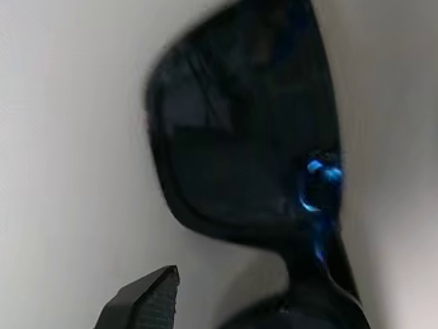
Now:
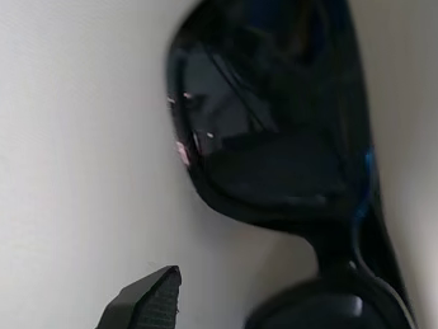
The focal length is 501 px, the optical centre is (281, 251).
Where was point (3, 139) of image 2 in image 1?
out of view
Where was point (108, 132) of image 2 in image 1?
[106, 133]
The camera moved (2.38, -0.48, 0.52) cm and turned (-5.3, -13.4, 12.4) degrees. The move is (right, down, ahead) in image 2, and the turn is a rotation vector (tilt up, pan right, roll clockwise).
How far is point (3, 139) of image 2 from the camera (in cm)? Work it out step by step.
Match in image 1: out of view, so can't triangulate
Estimated depth ~ 13.5 cm
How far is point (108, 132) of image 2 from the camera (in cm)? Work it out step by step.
Match in image 1: (106, 133)
Lens distortion: small
Corrected for the turn = (106, 133) rotated by (5.3, 13.4, -12.4) degrees = (201, 118)
Shift in x = 201 - 108 = 93 px
Pixels from centre = 201 - 281 = -80 px
Depth = (focal length * move right - pixels from centre * move ahead) / shift = (501 * 2.38 - (-80) * 0.52) / 93 = (1192.38 - (-41.6)) / 93 = 1233.98 / 93 = 13.3 cm
